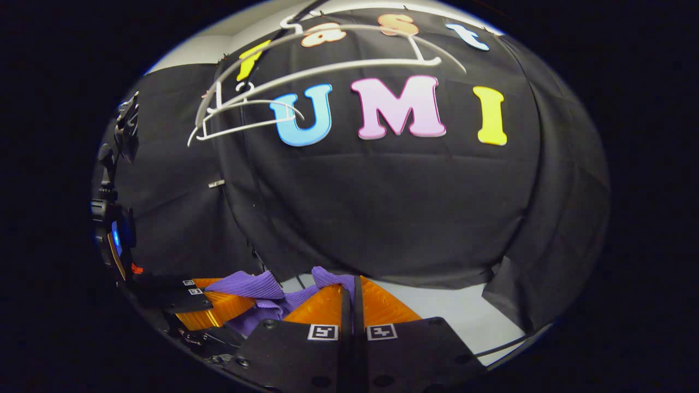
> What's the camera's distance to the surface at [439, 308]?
31 inches.
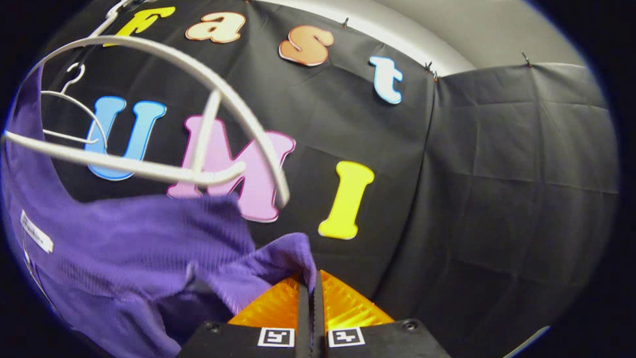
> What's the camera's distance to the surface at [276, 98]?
24 inches.
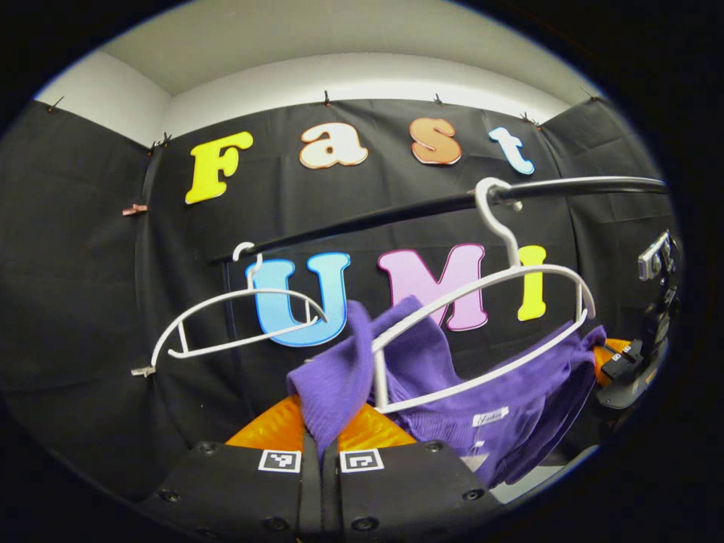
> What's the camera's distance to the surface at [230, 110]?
31 inches.
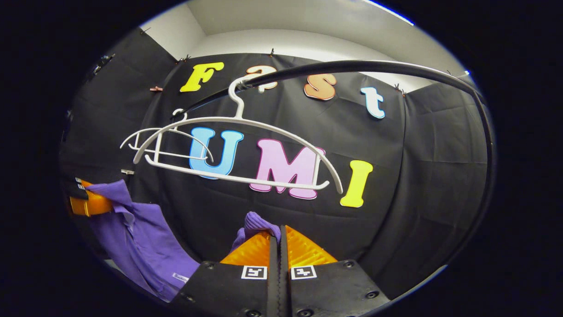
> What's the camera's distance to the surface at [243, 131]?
29 inches.
